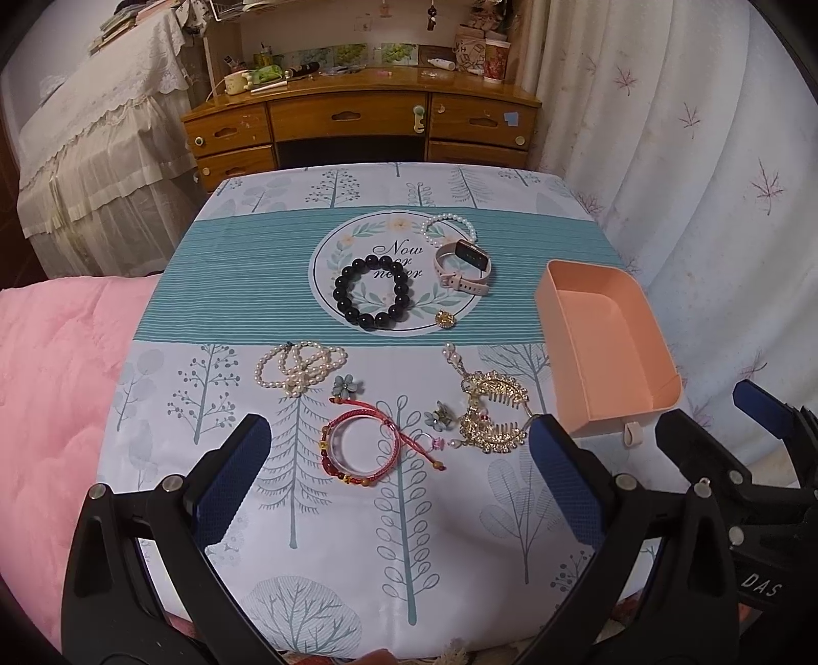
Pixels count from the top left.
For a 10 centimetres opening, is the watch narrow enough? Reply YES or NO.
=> YES.
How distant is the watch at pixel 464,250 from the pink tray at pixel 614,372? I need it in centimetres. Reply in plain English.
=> The distance is about 21.8 centimetres.
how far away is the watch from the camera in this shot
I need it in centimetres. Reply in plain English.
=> Maybe 35.1 centimetres.
